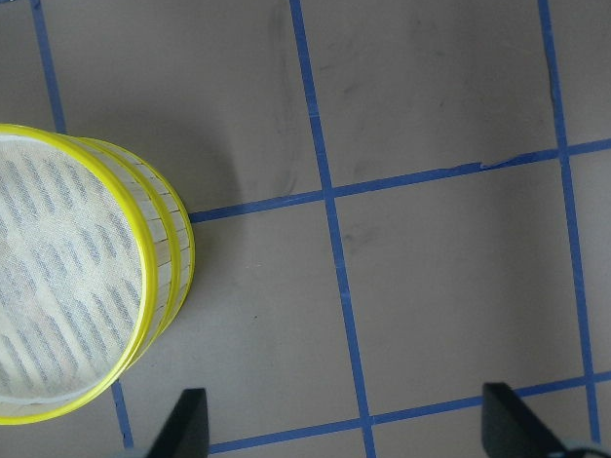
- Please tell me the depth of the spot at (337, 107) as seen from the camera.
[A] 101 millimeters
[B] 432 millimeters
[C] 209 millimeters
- [B]
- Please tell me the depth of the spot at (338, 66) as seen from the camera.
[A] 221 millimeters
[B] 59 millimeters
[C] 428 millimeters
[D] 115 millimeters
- [C]
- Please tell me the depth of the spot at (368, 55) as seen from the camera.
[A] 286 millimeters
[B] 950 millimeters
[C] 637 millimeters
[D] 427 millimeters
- [D]
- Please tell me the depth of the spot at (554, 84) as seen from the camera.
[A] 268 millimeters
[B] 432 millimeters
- [B]
